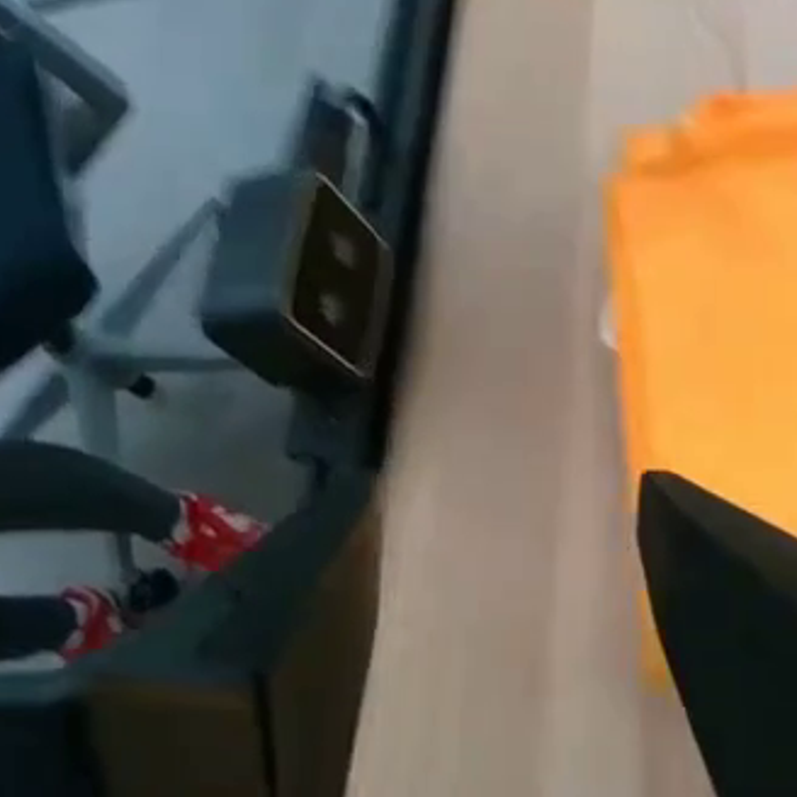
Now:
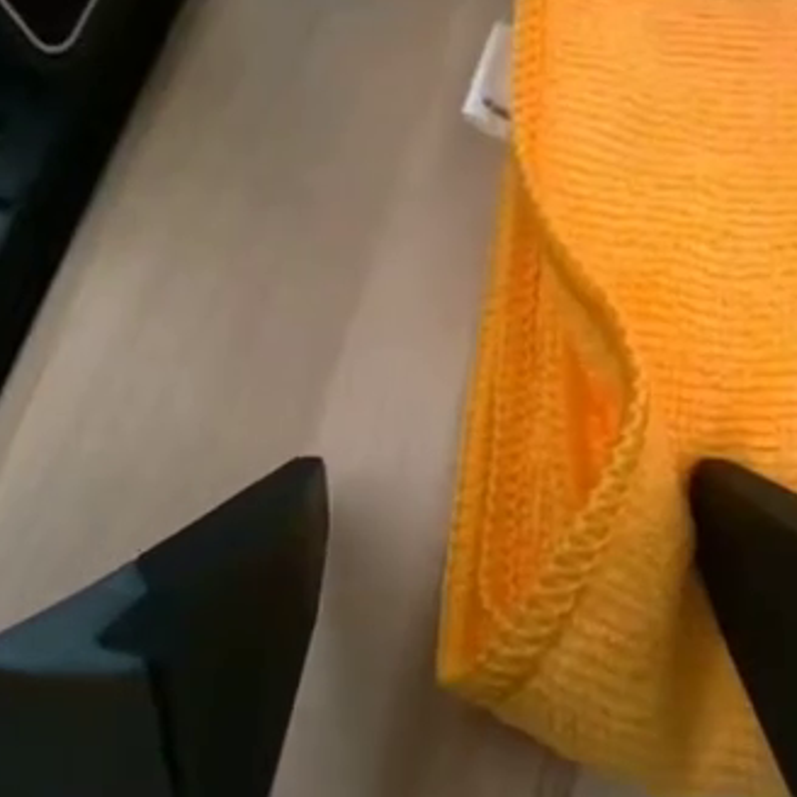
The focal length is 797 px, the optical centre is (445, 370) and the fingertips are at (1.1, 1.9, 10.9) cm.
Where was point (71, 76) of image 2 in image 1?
[364, 378]
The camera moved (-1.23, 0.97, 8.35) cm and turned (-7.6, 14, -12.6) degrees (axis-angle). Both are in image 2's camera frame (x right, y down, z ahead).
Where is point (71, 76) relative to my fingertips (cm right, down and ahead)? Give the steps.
Same point in image 1: (364, 378)
Lens distortion: small
Without the rotation = (364, 378) rotated by (7.6, -14, 12.6) degrees = (170, 228)
Disparity in y = 228 - 76 = 152 px
Pixels from centre = 228 - 370 = -142 px
Depth = (focal length * move down - pixels from centre * move ahead) / disparity = (797 * 0.97 - (-142) * 8.35) / 152 = (773.09 - (-1185.7)) / 152 = 1958.79 / 152 = 12.9 cm
Right of the camera = (x - centre x) * depth / focal length = (71 - 445) * 12.9 / 797 = -6.1 cm
Down from the camera = (y - centre y) * depth / focal length = (76 - 370) * 12.9 / 797 = -4.8 cm
Offset = (right, down, depth) - fingertips = (-6.1, -4.8, 12.9) - (1.1, 1.9, 10.9) = (-7.2, -6.7, 2.0) cm
Between the fingers? no
